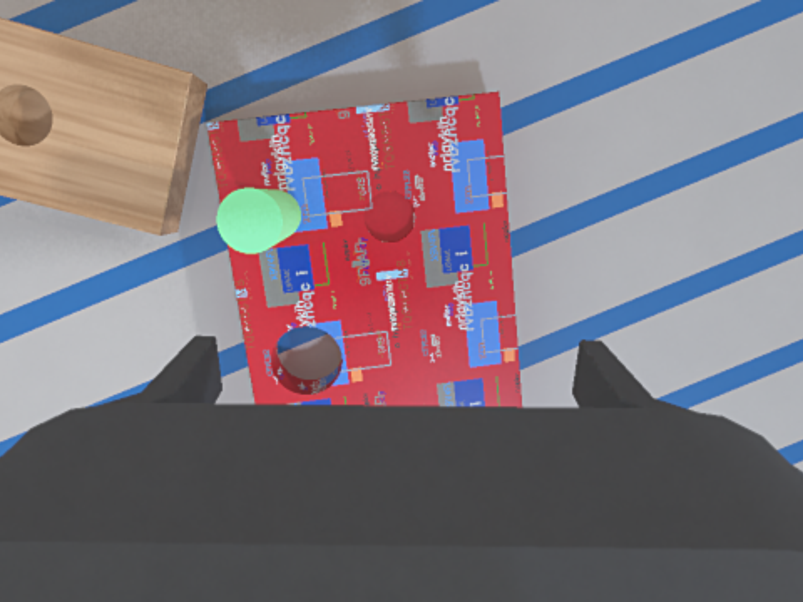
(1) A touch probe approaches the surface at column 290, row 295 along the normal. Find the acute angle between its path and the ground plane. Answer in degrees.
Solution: 90
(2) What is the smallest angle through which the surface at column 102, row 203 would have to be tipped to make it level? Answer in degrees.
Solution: 0
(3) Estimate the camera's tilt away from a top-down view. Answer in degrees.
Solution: 12
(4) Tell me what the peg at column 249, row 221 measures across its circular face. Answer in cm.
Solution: 1.8
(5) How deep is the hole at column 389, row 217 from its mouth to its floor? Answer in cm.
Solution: 0.4
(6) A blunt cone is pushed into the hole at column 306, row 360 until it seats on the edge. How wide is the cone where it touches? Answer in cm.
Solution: 2.8
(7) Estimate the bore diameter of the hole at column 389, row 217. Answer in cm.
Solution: 1.9
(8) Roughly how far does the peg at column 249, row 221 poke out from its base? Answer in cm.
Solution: 5.3
